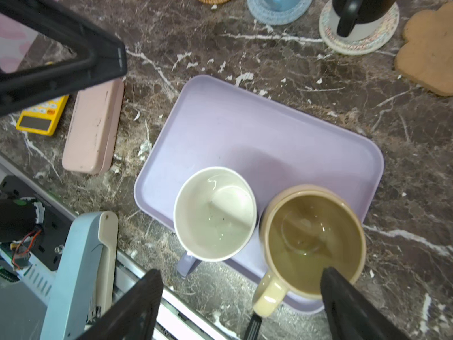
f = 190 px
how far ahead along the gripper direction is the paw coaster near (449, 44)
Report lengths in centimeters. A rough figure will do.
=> about 23 cm
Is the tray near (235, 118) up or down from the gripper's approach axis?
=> up
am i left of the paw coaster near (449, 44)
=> yep
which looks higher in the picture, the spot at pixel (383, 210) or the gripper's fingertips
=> the spot at pixel (383, 210)
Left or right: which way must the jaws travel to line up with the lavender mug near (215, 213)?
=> left
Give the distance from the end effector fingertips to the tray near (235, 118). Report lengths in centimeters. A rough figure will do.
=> about 24 cm
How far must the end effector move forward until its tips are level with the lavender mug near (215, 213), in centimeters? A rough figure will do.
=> about 16 cm
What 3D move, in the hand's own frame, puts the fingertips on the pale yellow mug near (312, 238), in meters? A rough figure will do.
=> 0.09 m right, 0.09 m down and 0.11 m forward
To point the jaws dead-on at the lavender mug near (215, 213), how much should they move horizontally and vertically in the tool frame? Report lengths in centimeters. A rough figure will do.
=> 3 cm left and 9 cm down
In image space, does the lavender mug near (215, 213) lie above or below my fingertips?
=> above
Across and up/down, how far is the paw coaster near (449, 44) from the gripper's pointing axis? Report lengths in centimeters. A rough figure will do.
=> 28 cm right and 11 cm up
